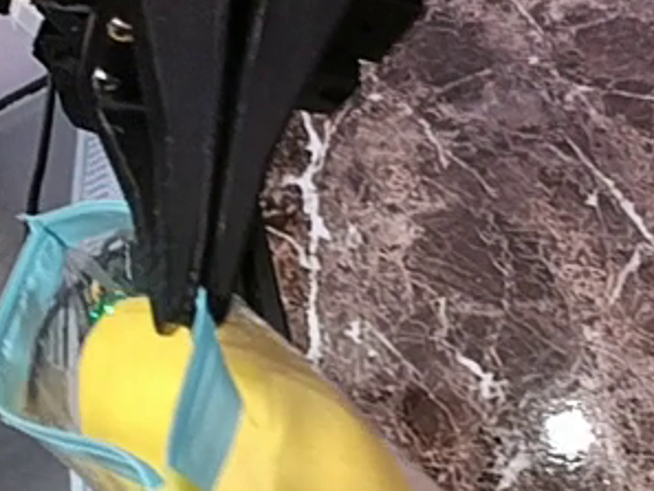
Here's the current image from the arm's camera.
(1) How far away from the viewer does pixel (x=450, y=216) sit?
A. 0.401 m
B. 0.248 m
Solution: A
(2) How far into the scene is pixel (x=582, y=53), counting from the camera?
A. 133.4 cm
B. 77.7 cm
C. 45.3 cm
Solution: C
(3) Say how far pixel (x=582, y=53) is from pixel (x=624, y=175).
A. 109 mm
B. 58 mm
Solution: A
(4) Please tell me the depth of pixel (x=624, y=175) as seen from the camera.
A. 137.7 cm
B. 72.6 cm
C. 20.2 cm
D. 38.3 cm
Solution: D
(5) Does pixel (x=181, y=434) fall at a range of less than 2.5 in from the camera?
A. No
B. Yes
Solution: A
